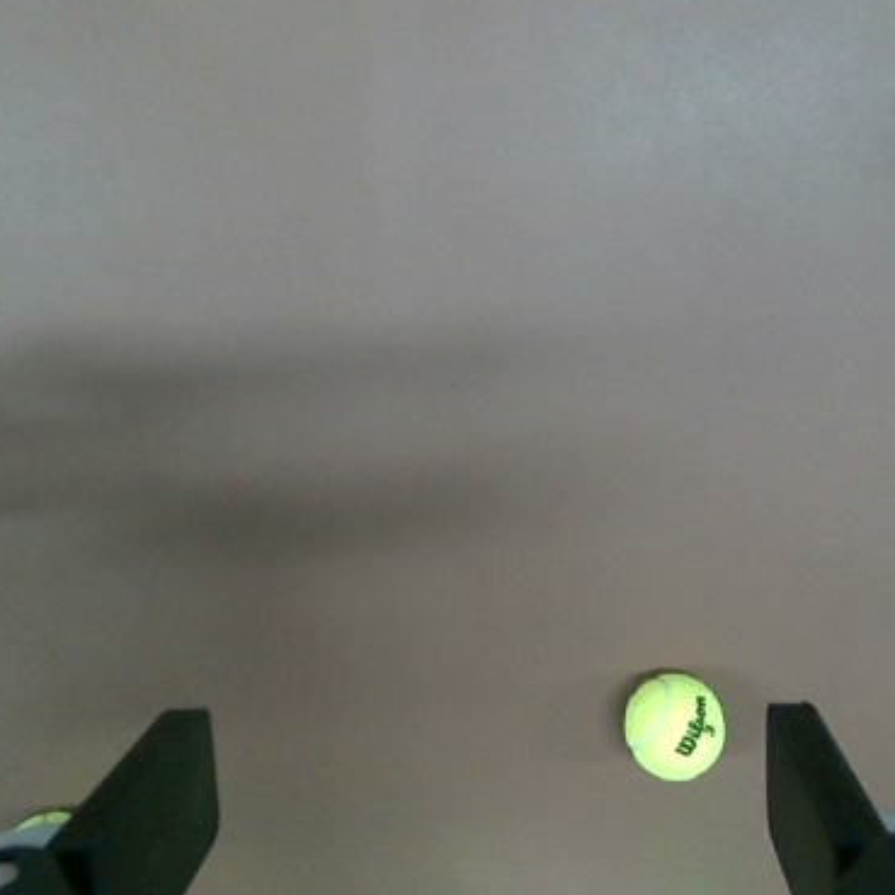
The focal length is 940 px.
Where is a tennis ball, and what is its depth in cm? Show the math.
Location: (677, 726)
Edges: (675, 673), (675, 782)
Apparent size = 782 − 673 = 109 px
Actual size ≈ 7.0 cm
Depth = focal length × actual size / apparent size = 940 × 7.0 / 109 = 60.4 cm
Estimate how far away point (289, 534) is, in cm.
65.8
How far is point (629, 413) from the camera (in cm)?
63.6
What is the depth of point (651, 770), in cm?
63.0
